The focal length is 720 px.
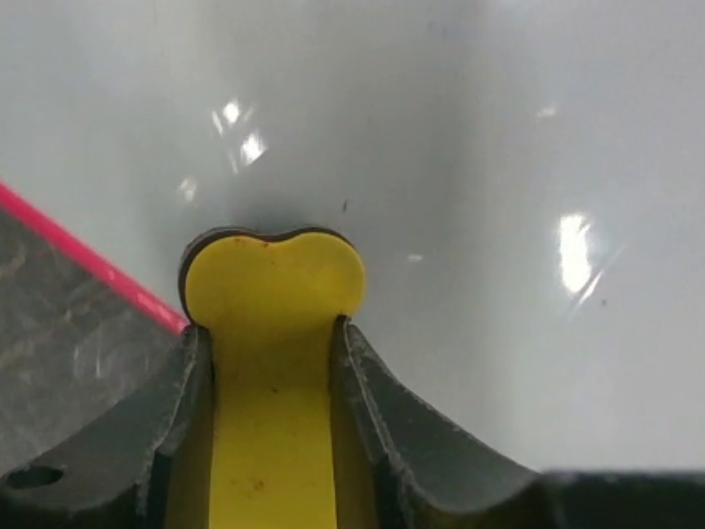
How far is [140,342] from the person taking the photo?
21.2 cm

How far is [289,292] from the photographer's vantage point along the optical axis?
0.474ft

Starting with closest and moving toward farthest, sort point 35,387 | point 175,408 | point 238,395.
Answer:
point 175,408 → point 238,395 → point 35,387

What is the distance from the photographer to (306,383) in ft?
0.479

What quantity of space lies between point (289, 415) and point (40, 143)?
95 millimetres

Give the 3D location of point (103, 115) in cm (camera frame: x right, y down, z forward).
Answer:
(-6.1, -3.7, 17.0)

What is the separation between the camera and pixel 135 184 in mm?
177

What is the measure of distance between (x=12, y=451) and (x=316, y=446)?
0.341ft

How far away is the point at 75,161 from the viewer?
0.176 m

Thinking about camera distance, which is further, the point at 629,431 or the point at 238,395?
the point at 629,431

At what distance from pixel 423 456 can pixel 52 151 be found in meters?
0.136

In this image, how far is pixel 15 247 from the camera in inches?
7.96

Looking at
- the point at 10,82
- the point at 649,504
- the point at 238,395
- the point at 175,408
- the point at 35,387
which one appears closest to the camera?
the point at 649,504

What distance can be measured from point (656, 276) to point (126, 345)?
0.144 meters

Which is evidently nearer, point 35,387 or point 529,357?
point 529,357

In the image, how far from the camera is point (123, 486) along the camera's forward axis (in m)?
0.067

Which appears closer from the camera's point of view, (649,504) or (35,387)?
(649,504)

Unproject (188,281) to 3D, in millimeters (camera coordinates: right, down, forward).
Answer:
(-33, 3, 140)

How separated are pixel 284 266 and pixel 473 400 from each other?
66 mm

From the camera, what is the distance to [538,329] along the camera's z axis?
17.5cm

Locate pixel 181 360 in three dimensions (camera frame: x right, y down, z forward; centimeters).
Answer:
(-2.9, 1.6, 11.7)

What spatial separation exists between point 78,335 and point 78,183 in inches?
2.01

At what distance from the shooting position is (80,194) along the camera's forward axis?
0.592ft
